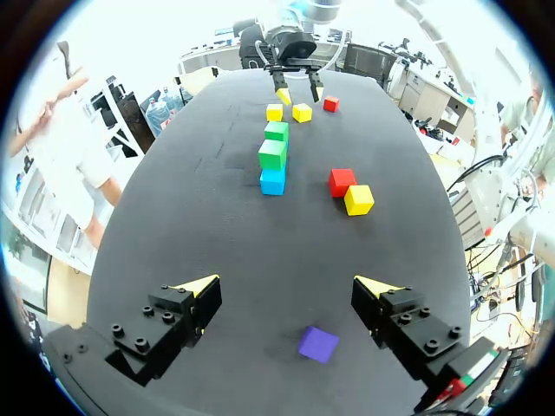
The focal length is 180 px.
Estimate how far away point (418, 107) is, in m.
1.290
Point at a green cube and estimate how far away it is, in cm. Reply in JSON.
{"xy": [272, 153], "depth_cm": 22.4}
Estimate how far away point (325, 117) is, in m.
0.375
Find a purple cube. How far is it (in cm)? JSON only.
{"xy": [316, 346], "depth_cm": 13.8}
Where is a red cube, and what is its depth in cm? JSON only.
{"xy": [342, 178], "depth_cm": 24.1}
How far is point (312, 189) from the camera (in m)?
0.268
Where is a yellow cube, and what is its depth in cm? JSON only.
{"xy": [359, 199], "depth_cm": 22.2}
